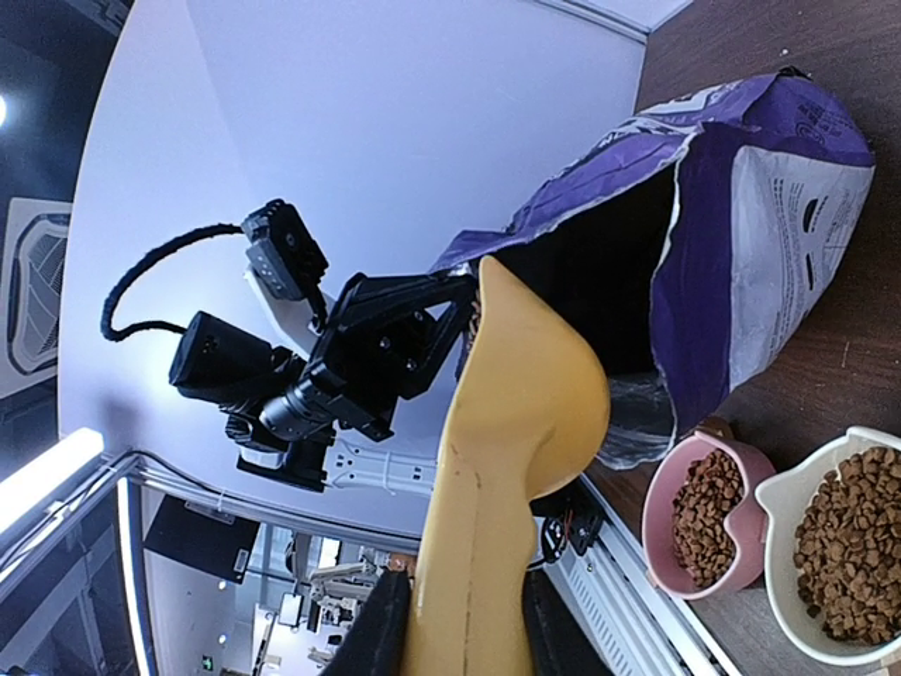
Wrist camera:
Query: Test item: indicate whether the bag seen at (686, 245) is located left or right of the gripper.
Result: right
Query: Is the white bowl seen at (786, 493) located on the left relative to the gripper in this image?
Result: no
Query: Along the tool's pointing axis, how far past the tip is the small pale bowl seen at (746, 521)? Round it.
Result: 0.12 m
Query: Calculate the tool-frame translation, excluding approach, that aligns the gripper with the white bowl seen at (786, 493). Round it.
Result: 0.19 m right and 0.09 m down
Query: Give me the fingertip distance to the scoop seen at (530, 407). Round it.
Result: 0.05 m
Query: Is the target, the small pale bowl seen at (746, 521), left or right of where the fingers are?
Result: right
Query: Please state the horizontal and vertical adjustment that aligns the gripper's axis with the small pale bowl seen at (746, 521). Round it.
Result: 0.18 m right and 0.12 m down
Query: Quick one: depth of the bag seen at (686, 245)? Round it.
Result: 0.14 m
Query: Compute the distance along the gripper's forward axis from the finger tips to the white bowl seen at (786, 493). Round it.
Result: 0.11 m
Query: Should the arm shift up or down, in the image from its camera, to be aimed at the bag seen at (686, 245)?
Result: up
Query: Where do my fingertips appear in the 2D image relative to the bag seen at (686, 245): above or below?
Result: below
